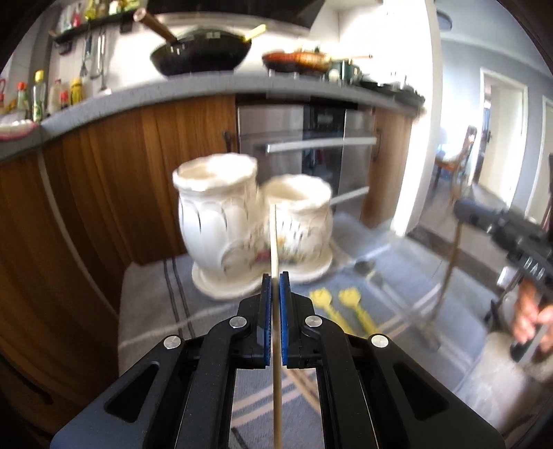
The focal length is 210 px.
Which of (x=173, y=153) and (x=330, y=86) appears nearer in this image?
(x=173, y=153)

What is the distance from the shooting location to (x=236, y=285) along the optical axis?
238 mm

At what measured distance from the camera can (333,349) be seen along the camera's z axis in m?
0.06

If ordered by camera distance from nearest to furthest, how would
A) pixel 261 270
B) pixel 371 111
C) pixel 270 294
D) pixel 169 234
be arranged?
pixel 270 294 → pixel 261 270 → pixel 169 234 → pixel 371 111

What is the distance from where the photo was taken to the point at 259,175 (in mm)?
560

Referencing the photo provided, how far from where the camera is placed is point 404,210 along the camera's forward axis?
1.16 metres

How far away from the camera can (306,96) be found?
61.3 cm

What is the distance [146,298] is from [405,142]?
1.27m

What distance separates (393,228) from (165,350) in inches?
57.76

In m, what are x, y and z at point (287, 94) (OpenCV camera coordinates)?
(0.032, -0.408, 0.559)

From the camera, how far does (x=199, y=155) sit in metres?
0.44

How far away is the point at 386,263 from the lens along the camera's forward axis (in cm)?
30.0

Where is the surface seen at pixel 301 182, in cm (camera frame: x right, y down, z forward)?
(3.1, -5.8, 26.2)

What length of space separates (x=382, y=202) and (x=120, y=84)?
4.647ft

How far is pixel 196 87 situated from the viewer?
0.34 meters

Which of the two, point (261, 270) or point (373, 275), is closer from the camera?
point (261, 270)

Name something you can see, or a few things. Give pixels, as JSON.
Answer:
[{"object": "chopstick", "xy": [275, 242]}]

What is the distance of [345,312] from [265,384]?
0.411ft
